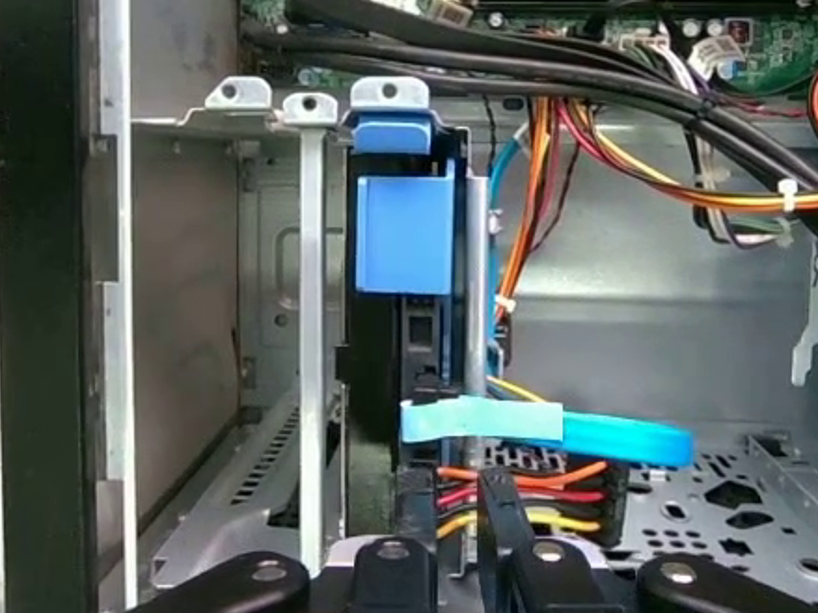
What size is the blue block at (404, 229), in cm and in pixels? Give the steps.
True size ~ 2.6 cm
Opposite edges: (404, 177), (404, 295)
Size in pixels = 295 - 177 = 118 px
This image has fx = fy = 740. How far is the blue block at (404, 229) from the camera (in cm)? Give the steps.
Distance from the camera = focal length * true size / size in pixels = 740 * 2.6 / 118 = 16.3 cm
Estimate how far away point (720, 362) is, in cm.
31.7
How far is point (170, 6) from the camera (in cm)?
23.6
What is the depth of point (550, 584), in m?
0.101
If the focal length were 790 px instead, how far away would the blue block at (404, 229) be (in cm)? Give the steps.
Distance from the camera = focal length * true size / size in pixels = 790 * 2.6 / 118 = 17.4 cm
